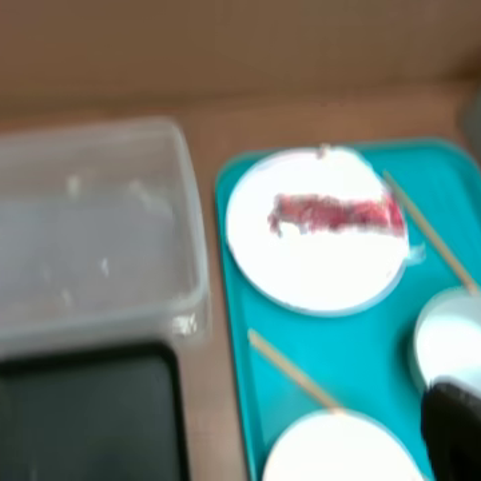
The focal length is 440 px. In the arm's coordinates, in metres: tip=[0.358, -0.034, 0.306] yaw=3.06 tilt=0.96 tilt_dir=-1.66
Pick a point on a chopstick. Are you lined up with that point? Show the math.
Chopstick: pixel (266, 349)
Spot straight below the gripper: (207, 456)
Error right in the picture ≈ 0.054 m
Error up in the picture ≈ 0.093 m
Picture right, in the arm's axes = (cos(yaw), sin(yaw)) = (cos(3.06), sin(3.06)) = (-0.997, 0.082)
Picture up, in the arm's axes = (-sin(yaw), cos(yaw)) = (-0.082, -0.997)
Move = error right × picture right + error up × picture up = 0.054 × (-0.997, 0.082) + 0.093 × (-0.082, -0.997) = (-0.061, -0.088) m
Target = tip + move = (0.358, -0.034) + (-0.061, -0.088) = (0.297, -0.122) m
Length of the move = √((-0.061)² + (-0.088)²) = 0.107 m
Lined up (within 0.02 m)? 0.107 ≥ 0.02, so no
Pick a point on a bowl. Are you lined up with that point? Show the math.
Bowl: pixel (480, 348)
Spot straight below the gripper: (207, 456)
Error right in the picture ≈ 0.256 m
Error up in the picture ≈ 0.094 m
Picture right, in the arm's axes = (cos(yaw), sin(yaw)) = (cos(3.06), sin(3.06)) = (-0.997, 0.082)
Picture up, in the arm's axes = (-sin(yaw), cos(yaw)) = (-0.082, -0.997)
Move = error right × picture right + error up × picture up = 0.256 × (-0.997, 0.082) + 0.094 × (-0.082, -0.997) = (-0.263, -0.073) m
Target = tip + move = (0.358, -0.034) + (-0.263, -0.073) = (0.095, -0.107) m
Length of the move = √((-0.263)² + (-0.073)²) = 0.273 m
Lined up (within 0.02 m)? 0.273 ≥ 0.02, so no
